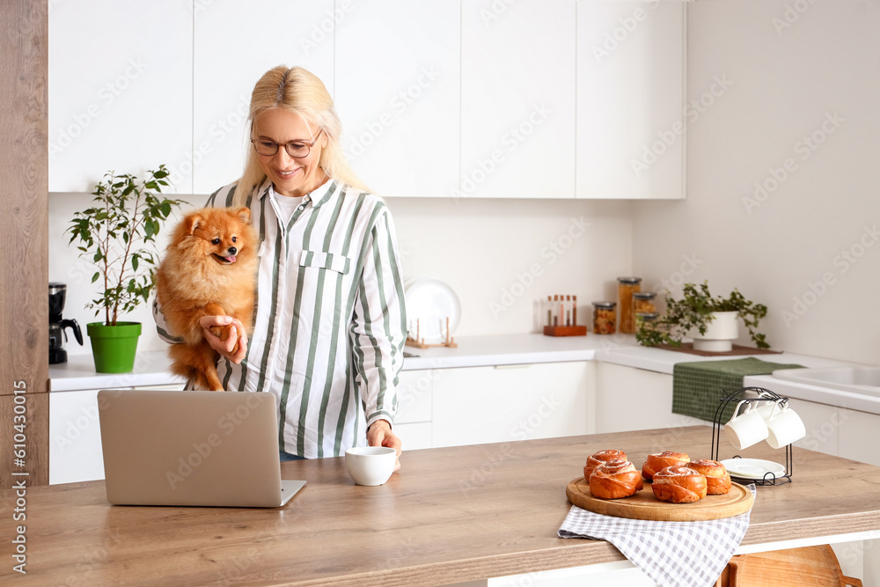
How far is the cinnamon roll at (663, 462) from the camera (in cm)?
138.8
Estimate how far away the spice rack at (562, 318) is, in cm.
384.0
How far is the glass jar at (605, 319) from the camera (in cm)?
383.0
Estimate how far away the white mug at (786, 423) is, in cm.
145.1
